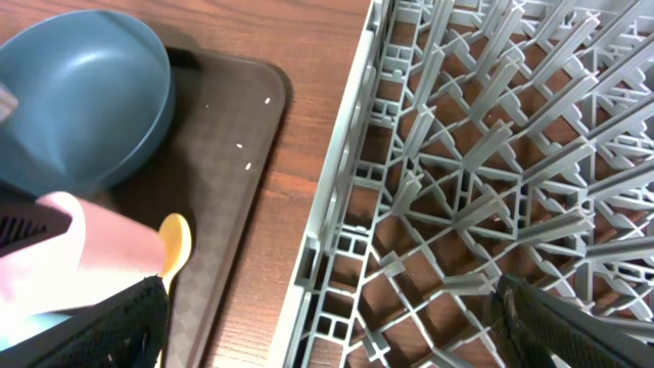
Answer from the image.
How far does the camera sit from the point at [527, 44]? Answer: 0.335m
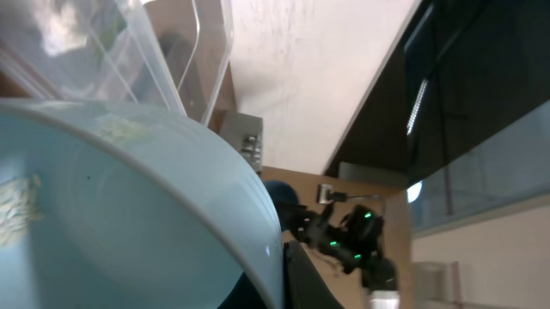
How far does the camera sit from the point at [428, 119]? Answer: 2.147m
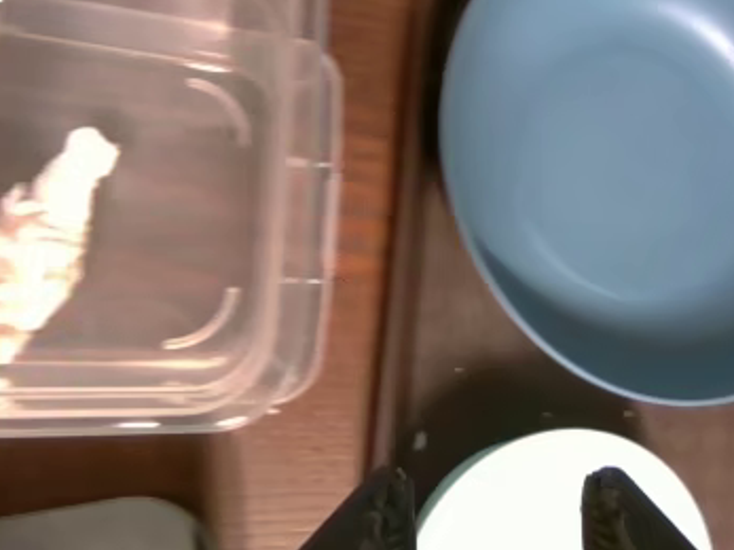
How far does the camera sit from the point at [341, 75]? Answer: 0.288m
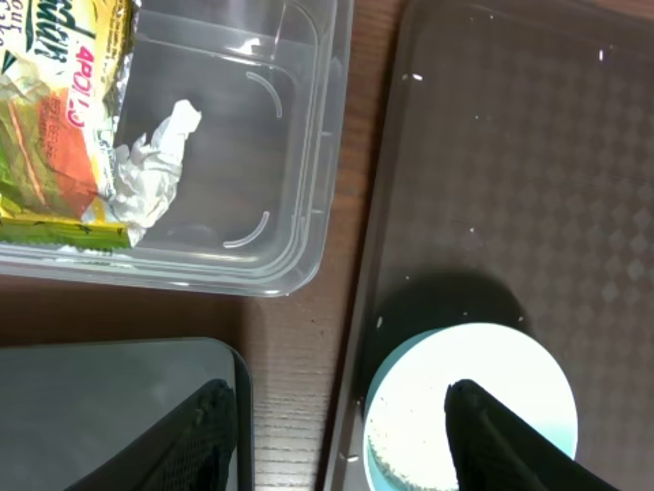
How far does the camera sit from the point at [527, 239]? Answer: 0.286m
